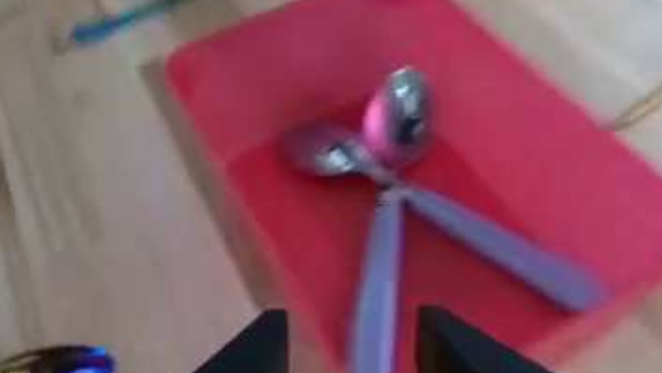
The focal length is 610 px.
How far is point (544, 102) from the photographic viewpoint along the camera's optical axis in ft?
0.788

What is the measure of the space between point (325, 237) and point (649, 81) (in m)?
0.189

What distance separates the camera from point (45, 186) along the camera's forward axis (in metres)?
0.310

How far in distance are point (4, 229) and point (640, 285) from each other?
0.278 metres

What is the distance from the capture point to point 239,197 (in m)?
0.284

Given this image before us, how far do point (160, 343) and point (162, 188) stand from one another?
0.282ft

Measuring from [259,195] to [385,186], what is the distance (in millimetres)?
61

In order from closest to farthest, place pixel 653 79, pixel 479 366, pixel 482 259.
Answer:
pixel 479 366
pixel 482 259
pixel 653 79

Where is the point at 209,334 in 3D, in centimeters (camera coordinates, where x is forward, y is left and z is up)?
(25.0, 5.1, -6.2)

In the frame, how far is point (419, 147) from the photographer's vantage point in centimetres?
29.1

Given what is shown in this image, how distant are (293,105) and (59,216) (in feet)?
0.428

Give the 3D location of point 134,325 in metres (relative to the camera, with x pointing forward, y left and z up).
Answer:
(0.256, 0.085, -0.060)

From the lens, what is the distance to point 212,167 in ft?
1.012

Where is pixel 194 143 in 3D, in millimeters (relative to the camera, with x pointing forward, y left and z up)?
(321, 73, 22)

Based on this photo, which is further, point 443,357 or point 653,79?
point 653,79

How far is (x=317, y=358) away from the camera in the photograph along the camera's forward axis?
24.1cm

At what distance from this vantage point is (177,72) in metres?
0.260

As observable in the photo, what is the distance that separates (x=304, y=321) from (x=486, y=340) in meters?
0.169

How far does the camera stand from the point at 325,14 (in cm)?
29.3

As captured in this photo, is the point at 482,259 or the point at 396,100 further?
the point at 396,100

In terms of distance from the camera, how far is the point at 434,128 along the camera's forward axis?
1.004 ft

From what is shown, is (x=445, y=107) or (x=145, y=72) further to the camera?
(x=145, y=72)

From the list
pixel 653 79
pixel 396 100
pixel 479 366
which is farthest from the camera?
pixel 653 79
